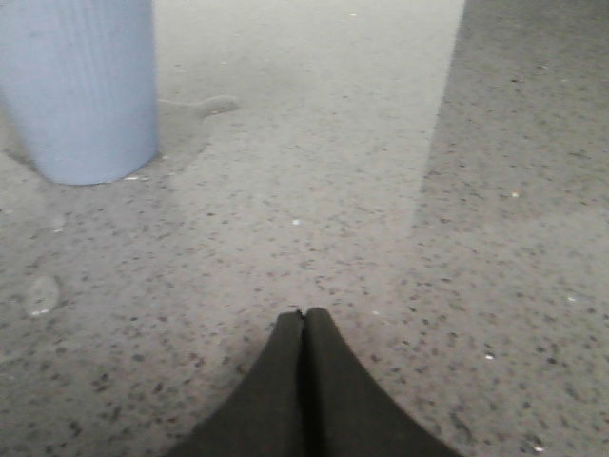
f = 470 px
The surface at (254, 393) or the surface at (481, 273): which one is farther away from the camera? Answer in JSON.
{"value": "surface at (481, 273)"}

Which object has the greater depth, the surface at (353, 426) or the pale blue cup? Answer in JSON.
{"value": "pale blue cup"}

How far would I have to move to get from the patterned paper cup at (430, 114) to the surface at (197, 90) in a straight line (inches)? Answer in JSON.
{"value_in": null}

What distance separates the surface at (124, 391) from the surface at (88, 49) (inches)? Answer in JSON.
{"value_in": 4.7}

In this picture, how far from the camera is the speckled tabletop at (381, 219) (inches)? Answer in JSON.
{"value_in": 8.3}

